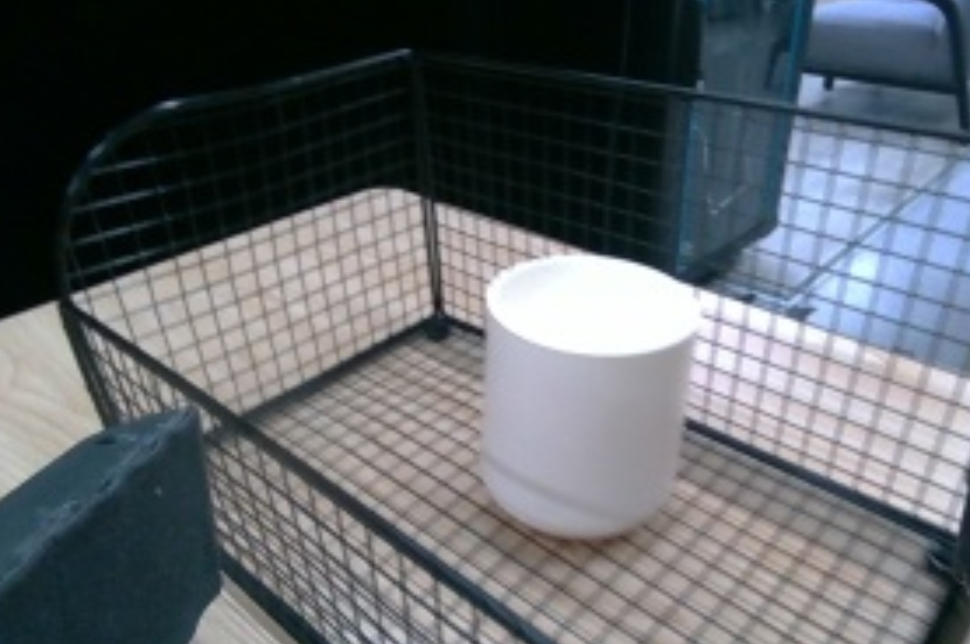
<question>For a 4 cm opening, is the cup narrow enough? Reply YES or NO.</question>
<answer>NO</answer>
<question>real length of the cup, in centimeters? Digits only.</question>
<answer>11.6</answer>
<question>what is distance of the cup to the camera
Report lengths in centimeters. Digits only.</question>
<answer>26.4</answer>
